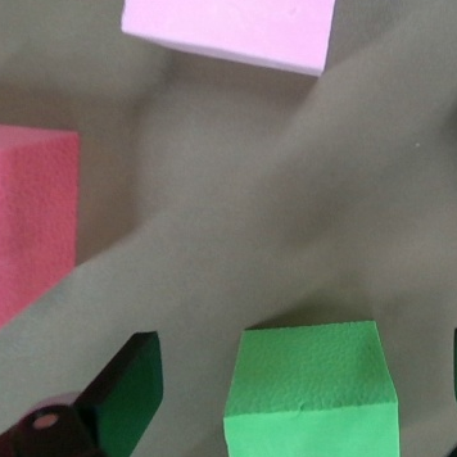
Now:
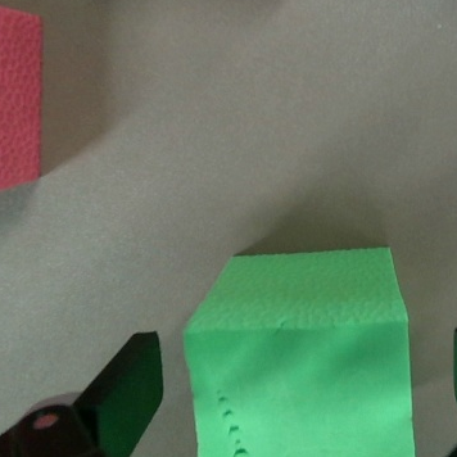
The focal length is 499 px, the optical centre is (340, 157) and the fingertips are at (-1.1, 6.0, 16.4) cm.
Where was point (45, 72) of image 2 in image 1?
[81, 178]
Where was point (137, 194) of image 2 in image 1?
[162, 280]
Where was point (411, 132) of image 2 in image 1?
[393, 229]
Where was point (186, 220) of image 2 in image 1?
[204, 301]
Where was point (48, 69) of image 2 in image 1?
[83, 175]
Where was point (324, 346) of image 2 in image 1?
[336, 425]
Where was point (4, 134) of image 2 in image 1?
[54, 241]
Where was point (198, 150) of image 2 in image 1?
[215, 244]
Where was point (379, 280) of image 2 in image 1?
[371, 359]
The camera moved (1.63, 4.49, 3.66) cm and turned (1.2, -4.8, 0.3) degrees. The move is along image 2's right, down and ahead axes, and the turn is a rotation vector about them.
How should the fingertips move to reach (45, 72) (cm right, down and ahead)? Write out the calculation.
Match in image 1: (81, 178)
Lens distortion: small
With the camera's turn undone = (81, 178) rotated by (-1.2, 4.8, -0.3) degrees = (132, 189)
Shift in y = 189 - 72 = 117 px
Pixels from centre = 189 - 157 = 32 px
Depth = (focal length * move down - pixels from centre * move ahead) / shift = (499 * 4.49 - 32 * 3.66) / 117 = (2240.51 - 117.12) / 117 = 2123.39 / 117 = 18.1 cm
Right of the camera = (x - centre x) * depth / focal length = (45 - 340) * 18.1 / 499 = -10.7 cm
Down from the camera = (y - centre y) * depth / focal length = (72 - 157) * 18.1 / 499 = -3.1 cm
From the fingertips = (right, down, depth) - fingertips = (-10.7, -3.1, 18.1) - (-1.1, 6.0, 16.4) = (-9.6, -9.1, 1.7) cm
Is that point where the fingertips would close? no
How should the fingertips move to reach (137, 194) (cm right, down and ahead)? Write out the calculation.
Match in image 1: (162, 280)
Lens distortion: small
With the camera's turn undone = (162, 280) rotated by (-1.2, 4.8, -0.3) degrees = (208, 289)
Shift in y = 289 - 194 = 95 px
Pixels from centre = 289 - 157 = 132 px
Depth = (focal length * move down - pixels from centre * move ahead) / shift = (499 * 4.49 - 132 * 3.66) / 95 = (2240.51 - 483.12) / 95 = 1757.39 / 95 = 18.5 cm
Right of the camera = (x - centre x) * depth / focal length = (137 - 340) * 18.5 / 499 = -7.5 cm
Down from the camera = (y - centre y) * depth / focal length = (194 - 157) * 18.5 / 499 = 1.4 cm
From the fingertips = (right, down, depth) - fingertips = (-7.5, 1.4, 18.5) - (-1.1, 6.0, 16.4) = (-6.4, -4.6, 2.1) cm
Is that point where the fingertips would close? no
